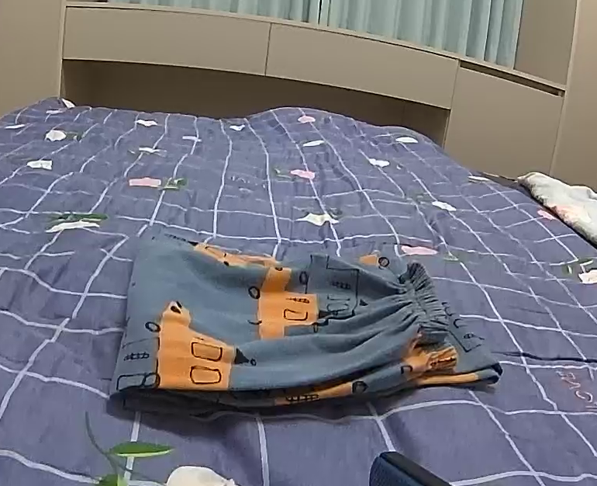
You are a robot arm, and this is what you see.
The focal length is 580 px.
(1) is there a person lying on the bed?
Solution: no, there's nobody on the bed.
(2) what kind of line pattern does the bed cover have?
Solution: it has a grid of thin white lines.
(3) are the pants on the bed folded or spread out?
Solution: folded up
(4) In terms of distance to the camera, which is greater: the spot at pixel column 458, row 190 or the pants at column 277, row 327?
Solution: spot at pixel column 458, row 190
(5) distance camera the spot at pixel column 426, row 121
In metres, please. Leave out the unit.
Solution: 2.073
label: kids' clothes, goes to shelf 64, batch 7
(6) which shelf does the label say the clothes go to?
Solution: the label says shelf 64.
